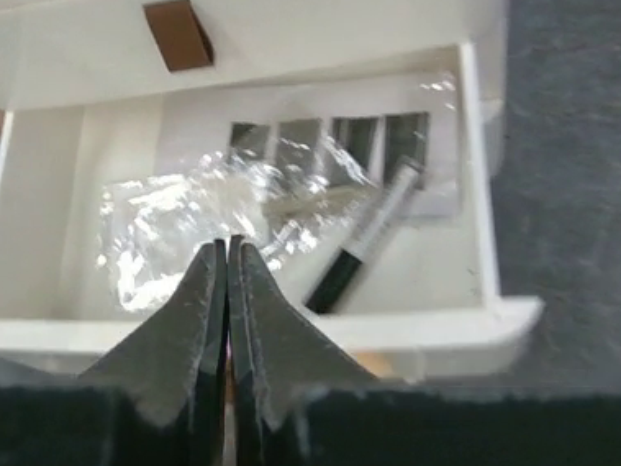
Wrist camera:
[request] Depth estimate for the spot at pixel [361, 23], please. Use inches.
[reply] 11.7 inches
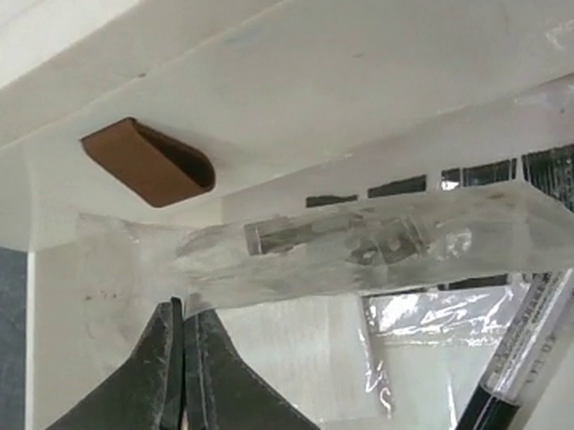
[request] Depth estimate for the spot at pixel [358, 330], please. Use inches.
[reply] 10.6 inches
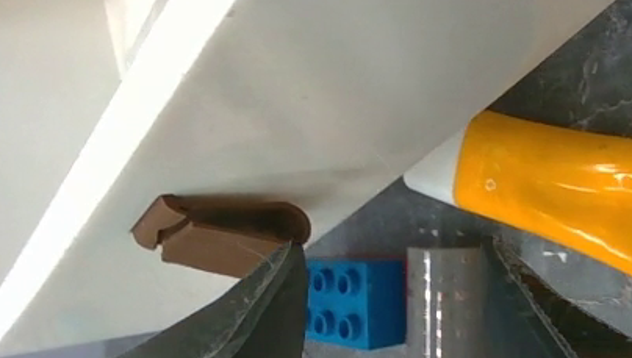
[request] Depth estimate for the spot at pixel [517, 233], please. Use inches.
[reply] 9.1 inches
